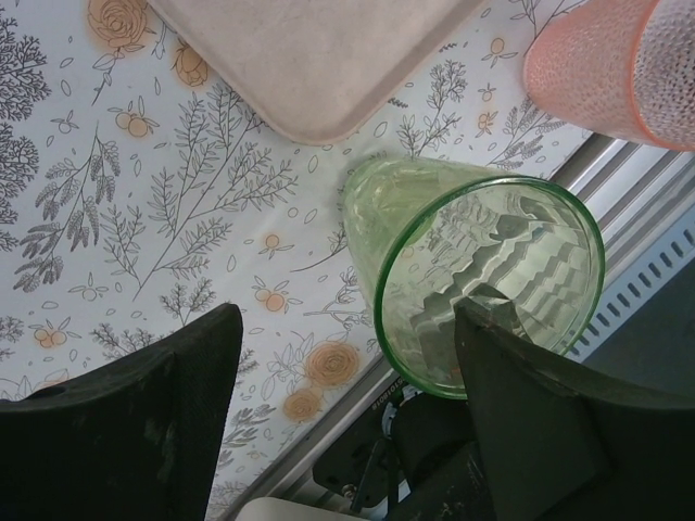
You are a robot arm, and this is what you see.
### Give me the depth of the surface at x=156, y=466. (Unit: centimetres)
8.4

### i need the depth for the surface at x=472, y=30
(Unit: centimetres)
24.2

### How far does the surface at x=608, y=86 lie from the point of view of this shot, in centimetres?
18.0

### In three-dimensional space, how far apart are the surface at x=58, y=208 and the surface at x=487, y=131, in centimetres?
25.8

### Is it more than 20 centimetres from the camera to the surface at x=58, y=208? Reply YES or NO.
YES

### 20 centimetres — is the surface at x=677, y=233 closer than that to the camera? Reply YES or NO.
NO

